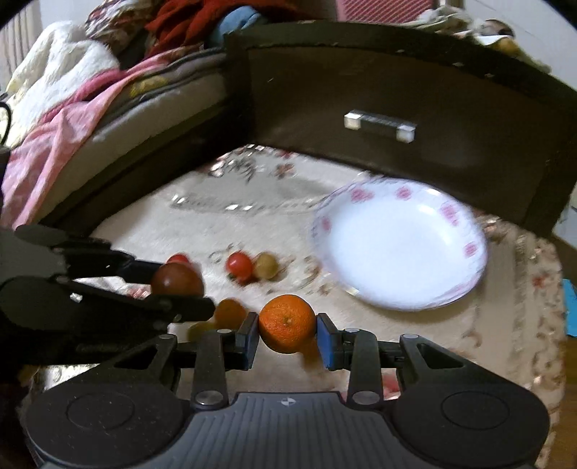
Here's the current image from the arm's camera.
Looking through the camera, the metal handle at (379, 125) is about 29 cm away.
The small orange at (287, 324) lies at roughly 13 cm from the camera.
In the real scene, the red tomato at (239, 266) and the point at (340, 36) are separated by 30 cm, point to point.
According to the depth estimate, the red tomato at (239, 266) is 25 cm from the camera.
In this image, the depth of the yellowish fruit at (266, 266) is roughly 25 cm.
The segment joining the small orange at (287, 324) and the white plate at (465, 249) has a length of 21 cm.
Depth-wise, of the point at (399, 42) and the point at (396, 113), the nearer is the point at (399, 42).
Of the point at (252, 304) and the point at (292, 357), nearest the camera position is the point at (292, 357).
